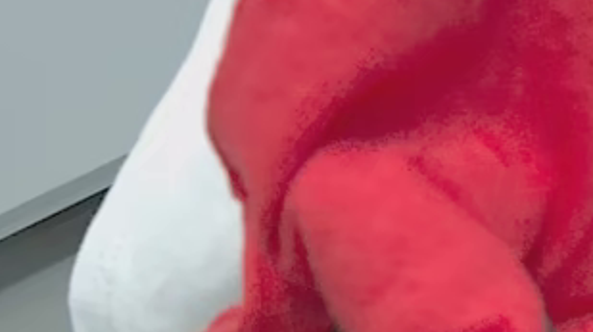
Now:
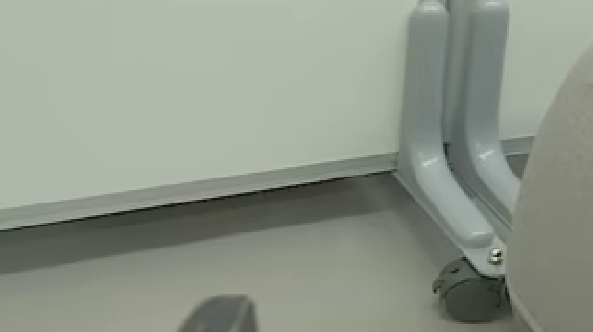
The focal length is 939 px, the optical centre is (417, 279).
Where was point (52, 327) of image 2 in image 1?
out of view
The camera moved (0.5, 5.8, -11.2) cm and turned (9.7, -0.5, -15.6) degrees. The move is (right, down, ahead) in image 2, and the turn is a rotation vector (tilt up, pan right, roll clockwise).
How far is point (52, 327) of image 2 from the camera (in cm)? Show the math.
In image 1: out of view, so can't triangulate
Estimated depth ≈ 81.1 cm
